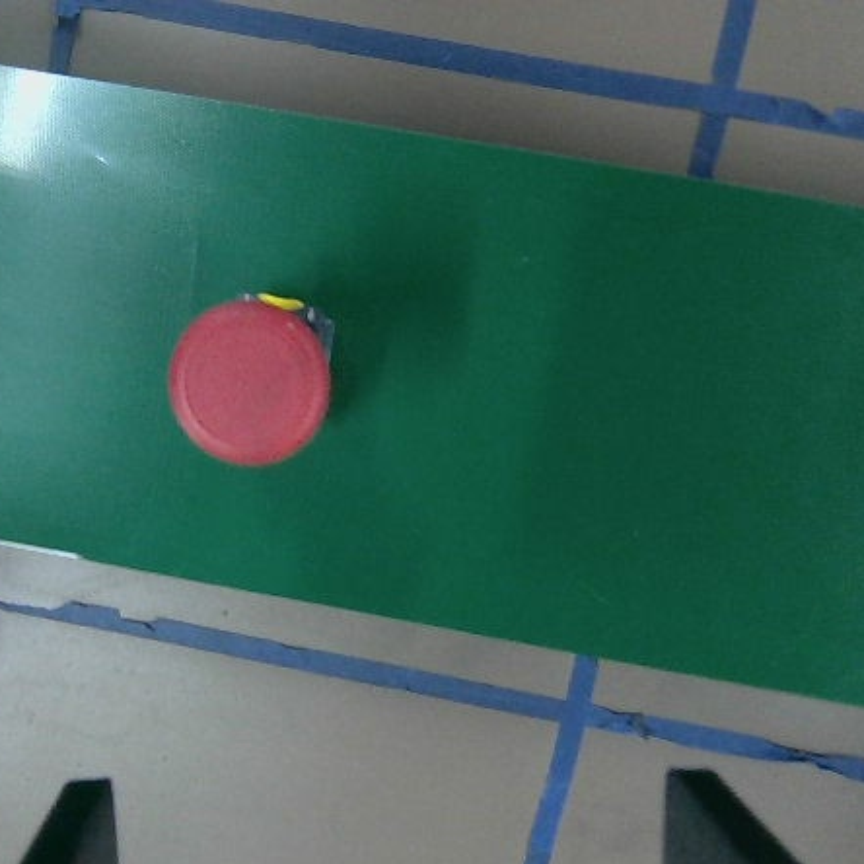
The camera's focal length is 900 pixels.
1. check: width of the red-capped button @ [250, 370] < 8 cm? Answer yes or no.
Yes
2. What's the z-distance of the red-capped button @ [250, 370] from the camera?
Roughly 20.5 cm.
